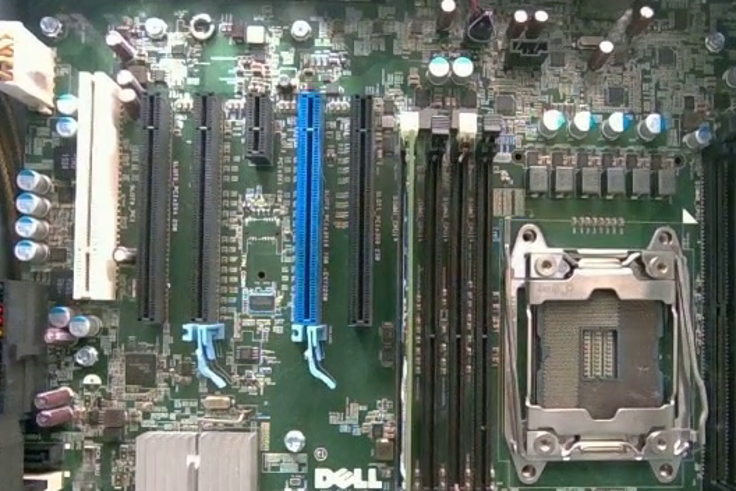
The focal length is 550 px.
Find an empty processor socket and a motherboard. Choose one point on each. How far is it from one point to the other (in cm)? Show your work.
Empty processor socket: pixel (600, 342), depth ≈ 22.3 cm
Motherboard: pixel (237, 381), depth ≈ 22.1 cm
Difference in the image plane ≈ 14.8 cm
Depth difference = 22.3 − 22.1 = 0.2 cm
Straight-line distance = √(difference in the image plane² + depth difference²) = √(14.8² + 0.2²) = 14.8 cm
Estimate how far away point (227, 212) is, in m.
0.22
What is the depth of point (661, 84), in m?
0.23
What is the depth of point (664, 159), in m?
0.23
